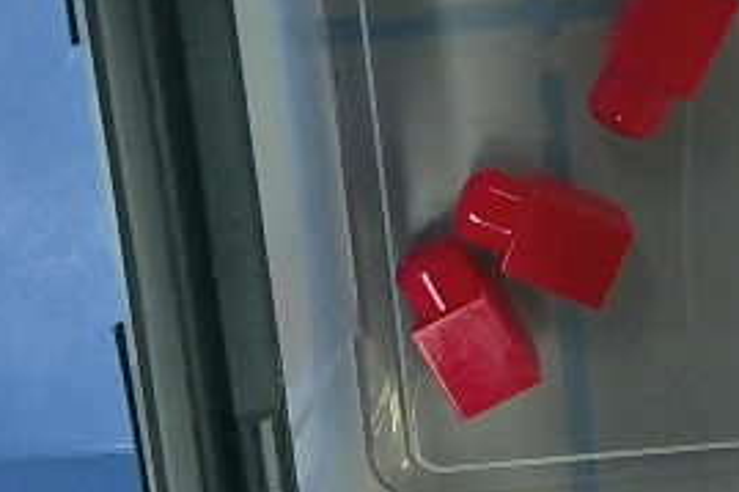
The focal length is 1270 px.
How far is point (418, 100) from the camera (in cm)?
45.1
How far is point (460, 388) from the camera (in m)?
0.44
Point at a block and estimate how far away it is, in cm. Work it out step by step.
Pixel: (663, 39)
Edges: (611, 31), (705, 78)
Span in pixels = √((705 − 611)² + (78 − 31)²) = 105 px
True span ≈ 3.4 cm
Depth = focal length × true span / span in pixels = 1270 × 3.4 / 105 = 41.1 cm
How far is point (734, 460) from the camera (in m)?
0.47
